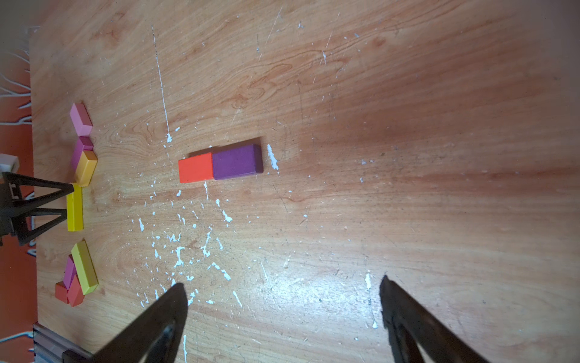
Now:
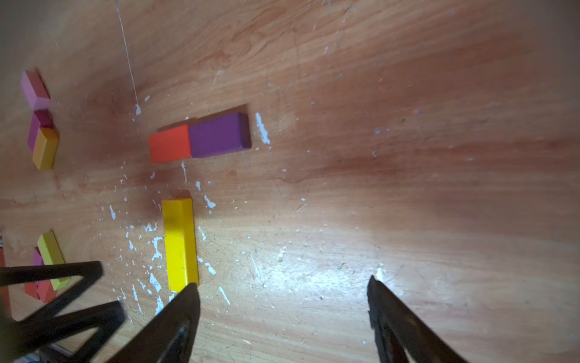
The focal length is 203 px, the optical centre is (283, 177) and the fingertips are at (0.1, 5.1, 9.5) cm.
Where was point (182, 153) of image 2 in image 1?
[206, 175]
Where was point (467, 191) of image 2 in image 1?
[433, 211]
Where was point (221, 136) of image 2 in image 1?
[239, 162]
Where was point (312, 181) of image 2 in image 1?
[312, 201]
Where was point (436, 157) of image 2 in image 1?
[409, 184]
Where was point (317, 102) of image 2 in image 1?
[316, 138]
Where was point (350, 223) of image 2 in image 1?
[343, 236]
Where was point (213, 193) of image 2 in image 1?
[230, 209]
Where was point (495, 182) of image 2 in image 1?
[454, 204]
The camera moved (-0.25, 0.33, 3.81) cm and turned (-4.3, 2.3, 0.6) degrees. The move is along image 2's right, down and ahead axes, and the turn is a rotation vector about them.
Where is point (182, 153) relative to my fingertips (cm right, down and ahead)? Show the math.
Same point in image 1: (206, 175)
Lens distortion: small
With the camera's turn undone = (206, 175) rotated by (4.3, -2.3, -0.6) degrees = (196, 160)
Disparity in x = 196 - 182 = 14 px
Pixels from centre = 196 - 283 = -87 px
Depth = (focal length × move right - pixels from centre × move ahead) / disparity = (203 × (-0.25) - (-87) × 3.81) / 14 = (-50.75 - (-331.47)) / 14 = 280.72 / 14 = 20.1 cm
Right of the camera ≈ -10.1 cm
Down from the camera ≈ -2.2 cm
From the fingertips = (right, down, depth) - fingertips = (-10.1, -2.2, 20.1) - (0.1, 5.1, 9.5) = (-10.2, -7.3, 10.6) cm
Between the fingers? no
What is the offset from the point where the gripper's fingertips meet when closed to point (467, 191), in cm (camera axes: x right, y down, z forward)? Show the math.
Same point in image 1: (433, 211)
Lens distortion: small
With the camera's turn undone = (433, 211) rotated by (4.3, -2.3, -0.6) degrees = (420, 193)
Disparity in x = 420 - 467 = -47 px
Pixels from centre = 420 - 283 = 137 px
Depth = (focal length × move right - pixels from centre × move ahead) / disparity = (203 × (-0.25) - 137 × 3.81) / (-47) = (-50.75 - 521.97) / (-47) = -572.72 / (-47) = 12.2 cm
Right of the camera = (x - centre x) × depth / focal length = (467 - 283) × 12.2 / 203 = 11.1 cm
Down from the camera = (y - centre y) × depth / focal length = (191 - 177) × 12.2 / 203 = 0.8 cm
From the fingertips = (right, down, depth) - fingertips = (11.1, 0.8, 12.2) - (0.1, 5.1, 9.5) = (11.0, -4.3, 2.7) cm
Between the fingers? no
